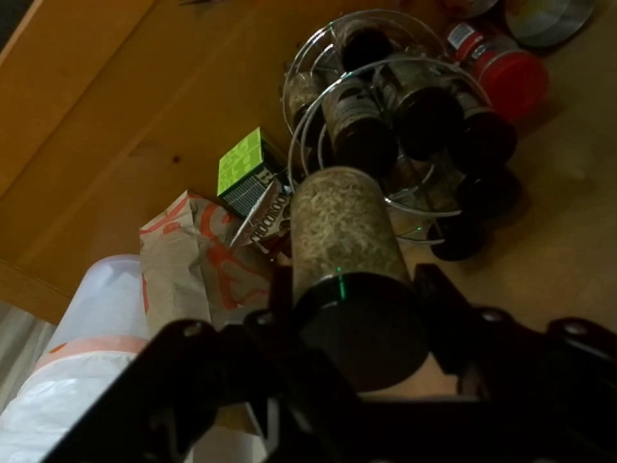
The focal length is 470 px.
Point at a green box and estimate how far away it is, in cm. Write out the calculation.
Position in the image: (250, 164)
Edge pixels: (219, 198), (278, 150)
Size in the image = √((278 − 219)² + (198 − 150)²) = 76 px
Physical size ≈ 9.0 cm
Depth = focal length × physical size / size in the image = 470 × 9.0 / 76 = 55.7 cm
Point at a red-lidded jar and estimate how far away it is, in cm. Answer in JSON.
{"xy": [508, 69], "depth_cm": 40.7}
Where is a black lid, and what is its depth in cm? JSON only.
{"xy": [482, 148], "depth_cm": 33.0}
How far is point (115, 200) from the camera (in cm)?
65.0
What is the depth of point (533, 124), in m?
0.45
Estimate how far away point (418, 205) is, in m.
0.40
